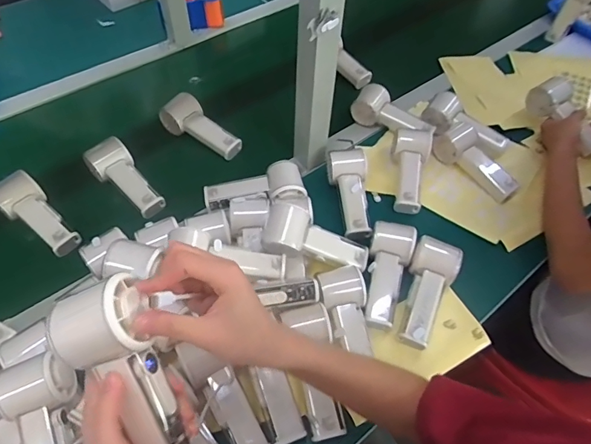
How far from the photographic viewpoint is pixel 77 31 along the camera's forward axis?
989 mm

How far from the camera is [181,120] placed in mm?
743

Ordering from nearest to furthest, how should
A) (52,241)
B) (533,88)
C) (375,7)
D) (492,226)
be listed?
1. (52,241)
2. (492,226)
3. (533,88)
4. (375,7)

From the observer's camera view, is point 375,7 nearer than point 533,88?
No

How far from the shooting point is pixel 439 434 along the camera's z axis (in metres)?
0.369

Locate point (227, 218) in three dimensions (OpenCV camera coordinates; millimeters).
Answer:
(-97, -6, 611)

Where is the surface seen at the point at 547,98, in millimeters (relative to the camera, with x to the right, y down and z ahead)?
(464, -226, 785)

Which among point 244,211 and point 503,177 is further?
point 503,177

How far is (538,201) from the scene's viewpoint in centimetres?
71.5

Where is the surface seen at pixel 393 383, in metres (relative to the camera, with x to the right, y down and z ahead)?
(0.094, 0.154, 0.409)

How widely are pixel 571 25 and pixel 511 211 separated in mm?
608

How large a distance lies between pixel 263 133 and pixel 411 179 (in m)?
0.345

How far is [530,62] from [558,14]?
0.171 metres

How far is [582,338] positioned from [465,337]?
0.248 metres

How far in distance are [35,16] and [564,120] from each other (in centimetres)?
112.9

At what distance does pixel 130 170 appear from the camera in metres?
0.679

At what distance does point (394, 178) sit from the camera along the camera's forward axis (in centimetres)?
71.0

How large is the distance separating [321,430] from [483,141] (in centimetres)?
54.3

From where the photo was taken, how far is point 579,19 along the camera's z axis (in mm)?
1046

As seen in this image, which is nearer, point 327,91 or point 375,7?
point 327,91

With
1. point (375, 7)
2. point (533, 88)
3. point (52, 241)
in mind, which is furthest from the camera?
point (375, 7)

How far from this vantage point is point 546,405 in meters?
0.817

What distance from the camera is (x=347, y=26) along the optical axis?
194.2 cm
